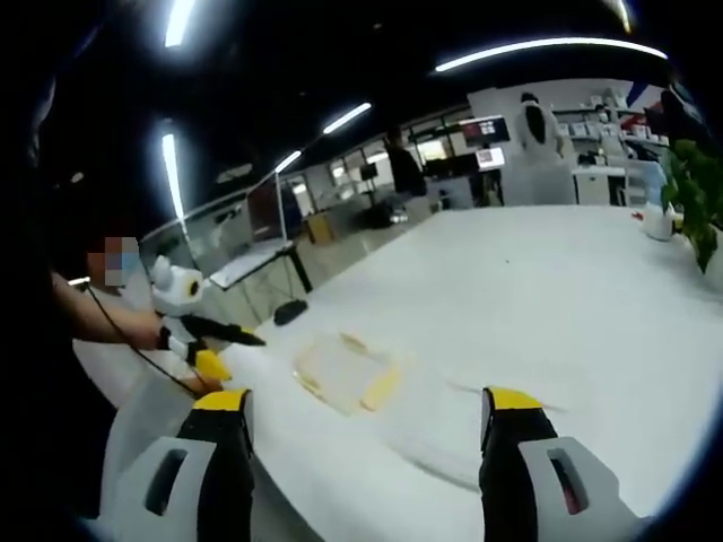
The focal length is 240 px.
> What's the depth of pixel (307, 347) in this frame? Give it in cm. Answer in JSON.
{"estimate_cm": 44}
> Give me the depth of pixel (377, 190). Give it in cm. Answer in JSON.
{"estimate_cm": 437}
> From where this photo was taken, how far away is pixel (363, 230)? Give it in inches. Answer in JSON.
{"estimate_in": 185}
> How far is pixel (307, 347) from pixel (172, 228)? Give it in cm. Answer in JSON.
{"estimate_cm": 457}
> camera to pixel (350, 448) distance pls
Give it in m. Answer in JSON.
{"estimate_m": 0.22}
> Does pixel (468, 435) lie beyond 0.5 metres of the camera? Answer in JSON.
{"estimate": false}
